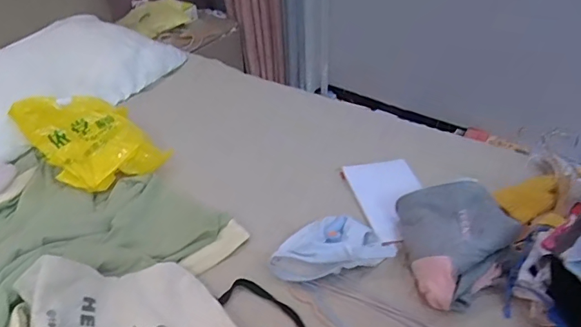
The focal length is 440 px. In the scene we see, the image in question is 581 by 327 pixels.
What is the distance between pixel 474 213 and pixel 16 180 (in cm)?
88.3

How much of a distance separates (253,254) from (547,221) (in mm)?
546

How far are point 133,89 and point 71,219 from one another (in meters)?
0.581

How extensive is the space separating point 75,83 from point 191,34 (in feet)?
2.704

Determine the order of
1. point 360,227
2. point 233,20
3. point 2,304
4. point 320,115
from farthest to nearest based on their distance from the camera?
point 233,20 → point 320,115 → point 360,227 → point 2,304

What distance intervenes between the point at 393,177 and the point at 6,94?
99.2 cm

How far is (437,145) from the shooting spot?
1.287 m

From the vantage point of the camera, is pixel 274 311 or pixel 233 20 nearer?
pixel 274 311

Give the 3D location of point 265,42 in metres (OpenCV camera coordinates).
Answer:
(-0.110, -0.534, 1.956)

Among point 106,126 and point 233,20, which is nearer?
point 106,126

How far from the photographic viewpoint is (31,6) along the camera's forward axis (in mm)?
1373

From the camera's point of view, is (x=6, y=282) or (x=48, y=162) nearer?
(x=6, y=282)

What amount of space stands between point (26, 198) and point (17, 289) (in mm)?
334

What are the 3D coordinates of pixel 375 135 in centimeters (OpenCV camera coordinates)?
(25.5, -8.3, 132.7)

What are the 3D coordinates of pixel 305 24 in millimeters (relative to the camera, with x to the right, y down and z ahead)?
(66, -589, 1877)

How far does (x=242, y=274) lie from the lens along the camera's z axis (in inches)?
29.54

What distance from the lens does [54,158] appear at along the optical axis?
91.8cm

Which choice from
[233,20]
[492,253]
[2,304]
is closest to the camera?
[2,304]

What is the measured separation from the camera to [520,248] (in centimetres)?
81.5

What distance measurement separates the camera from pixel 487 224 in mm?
730

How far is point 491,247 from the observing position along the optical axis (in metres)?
0.693

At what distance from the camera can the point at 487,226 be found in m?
0.725

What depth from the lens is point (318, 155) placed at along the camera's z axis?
1504mm
